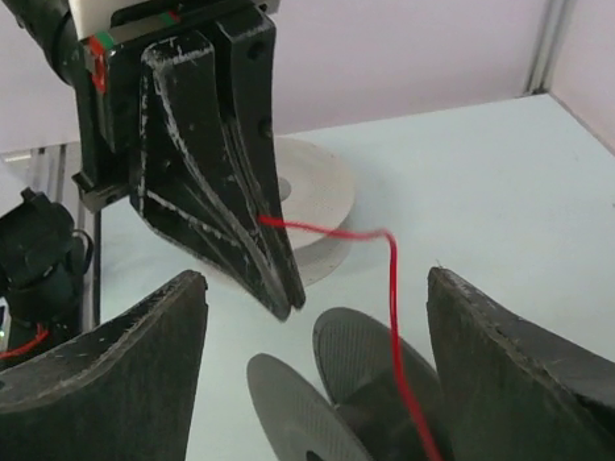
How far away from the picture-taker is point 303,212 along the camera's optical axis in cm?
61.9

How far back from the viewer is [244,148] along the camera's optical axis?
0.219 m

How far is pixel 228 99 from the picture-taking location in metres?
0.207

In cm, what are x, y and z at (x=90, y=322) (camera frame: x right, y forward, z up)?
(-22.7, 59.8, -9.5)

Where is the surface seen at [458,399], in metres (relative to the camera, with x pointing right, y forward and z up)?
(0.030, 0.113, -0.034)

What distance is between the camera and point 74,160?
2.631 feet

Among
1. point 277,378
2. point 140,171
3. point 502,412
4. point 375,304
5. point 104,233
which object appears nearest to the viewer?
point 502,412

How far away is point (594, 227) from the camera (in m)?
0.688

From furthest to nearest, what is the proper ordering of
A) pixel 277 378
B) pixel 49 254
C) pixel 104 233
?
pixel 104 233, pixel 49 254, pixel 277 378

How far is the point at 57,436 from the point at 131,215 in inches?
26.95

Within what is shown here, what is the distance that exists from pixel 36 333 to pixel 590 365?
23.34 inches

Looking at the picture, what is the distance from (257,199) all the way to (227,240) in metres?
0.025

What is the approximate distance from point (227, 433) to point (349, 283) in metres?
0.209

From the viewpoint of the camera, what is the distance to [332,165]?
0.679 meters

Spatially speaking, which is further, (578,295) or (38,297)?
(578,295)

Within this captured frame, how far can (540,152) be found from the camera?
798 mm

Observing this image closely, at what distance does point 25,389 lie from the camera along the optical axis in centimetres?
7.2

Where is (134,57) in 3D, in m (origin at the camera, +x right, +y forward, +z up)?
(-0.056, 0.182, 0.056)

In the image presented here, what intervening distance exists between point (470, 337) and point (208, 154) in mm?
133

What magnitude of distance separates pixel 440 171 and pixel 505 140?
0.420 feet

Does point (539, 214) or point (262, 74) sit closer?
point (262, 74)

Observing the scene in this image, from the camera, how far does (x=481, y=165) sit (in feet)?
2.559

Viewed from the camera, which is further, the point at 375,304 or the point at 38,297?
the point at 375,304
